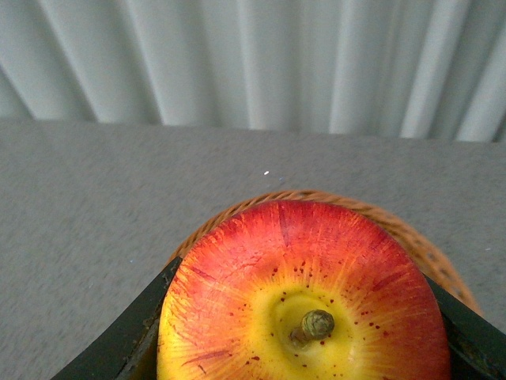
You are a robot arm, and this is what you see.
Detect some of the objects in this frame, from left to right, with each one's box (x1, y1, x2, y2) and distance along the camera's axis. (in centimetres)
1. white curtain: [0, 0, 506, 142]; 41.6 cm
2. brown wicker basket: [169, 190, 482, 315]; 24.8 cm

